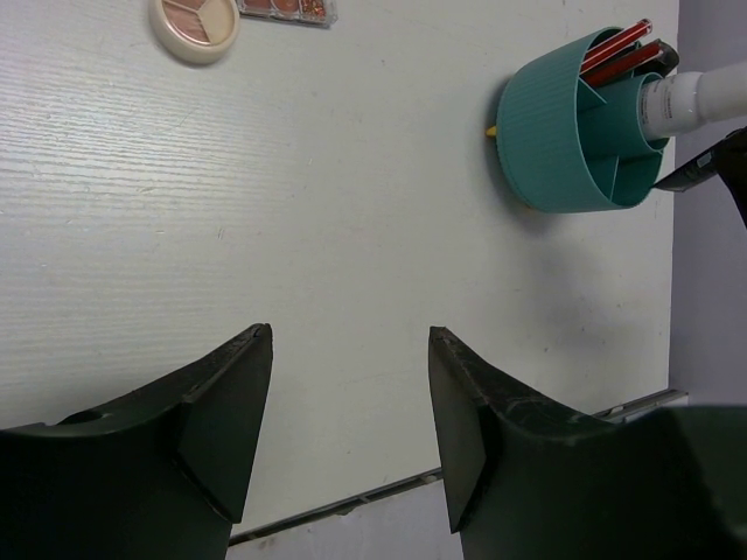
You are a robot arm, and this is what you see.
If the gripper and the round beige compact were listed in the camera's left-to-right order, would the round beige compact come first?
Yes
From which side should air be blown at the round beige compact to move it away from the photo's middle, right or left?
Right
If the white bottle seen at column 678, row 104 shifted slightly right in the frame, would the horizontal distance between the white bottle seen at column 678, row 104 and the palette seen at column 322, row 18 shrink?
No
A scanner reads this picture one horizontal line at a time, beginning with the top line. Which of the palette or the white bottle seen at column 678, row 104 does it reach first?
The palette
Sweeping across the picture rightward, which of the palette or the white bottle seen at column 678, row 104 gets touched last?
The white bottle
